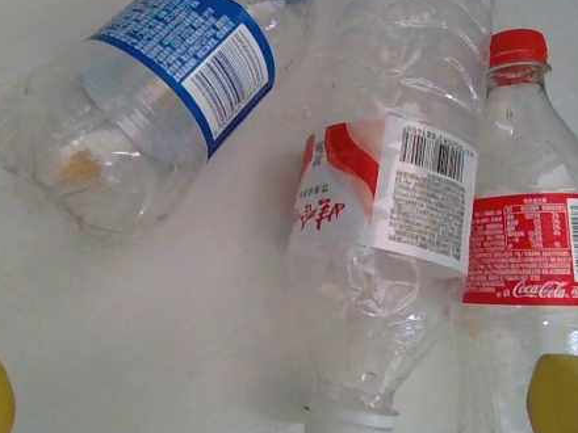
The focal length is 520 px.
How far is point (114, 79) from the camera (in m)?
0.15
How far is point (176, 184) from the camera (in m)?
0.17
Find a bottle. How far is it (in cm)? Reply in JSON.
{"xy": [114, 126], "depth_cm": 15.1}
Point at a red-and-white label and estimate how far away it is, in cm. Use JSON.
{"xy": [537, 246], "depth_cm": 20.7}
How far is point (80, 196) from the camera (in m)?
0.15
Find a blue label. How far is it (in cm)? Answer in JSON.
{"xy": [196, 38], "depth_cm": 16.4}
